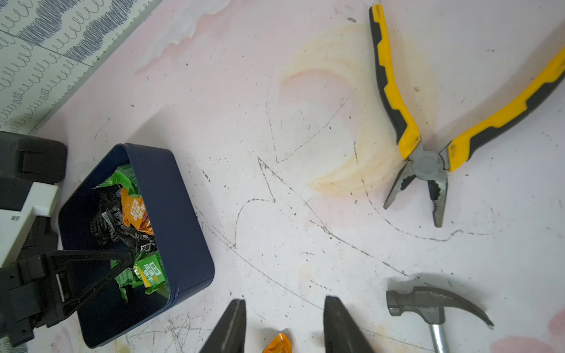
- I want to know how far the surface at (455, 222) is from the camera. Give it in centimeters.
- Somewhere near 18 cm.
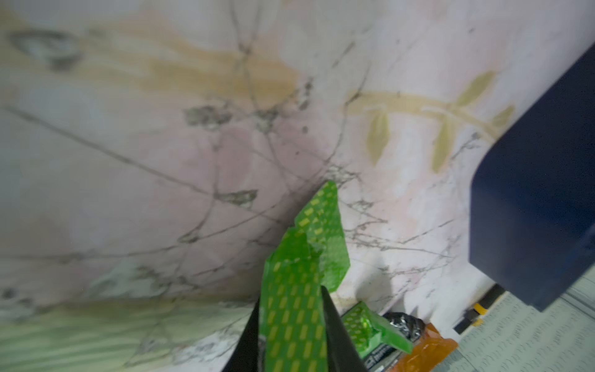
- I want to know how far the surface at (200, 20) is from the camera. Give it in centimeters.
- Somewhere near 4 cm.
